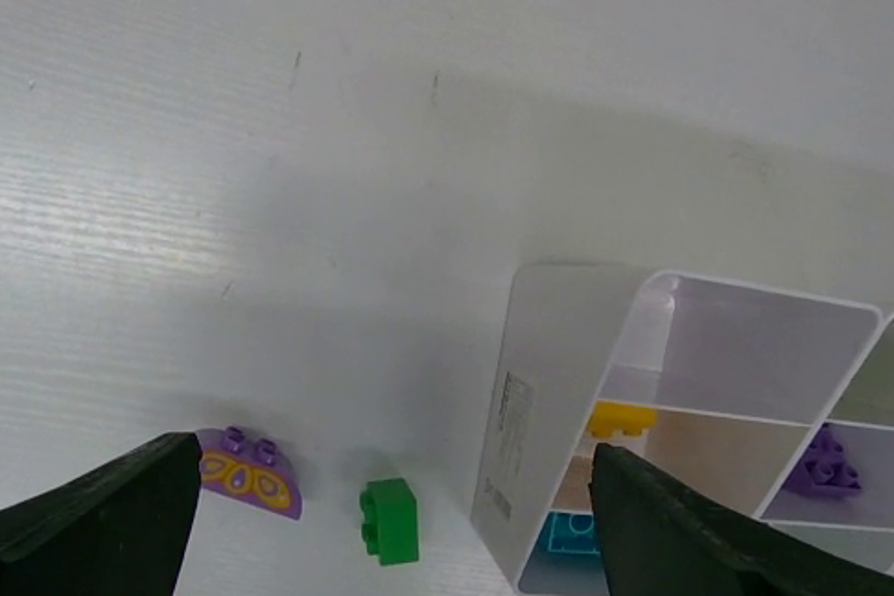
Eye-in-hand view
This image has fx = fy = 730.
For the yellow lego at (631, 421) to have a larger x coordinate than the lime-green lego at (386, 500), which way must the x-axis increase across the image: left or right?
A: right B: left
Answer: A
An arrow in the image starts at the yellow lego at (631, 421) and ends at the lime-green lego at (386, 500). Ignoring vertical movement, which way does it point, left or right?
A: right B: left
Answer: B
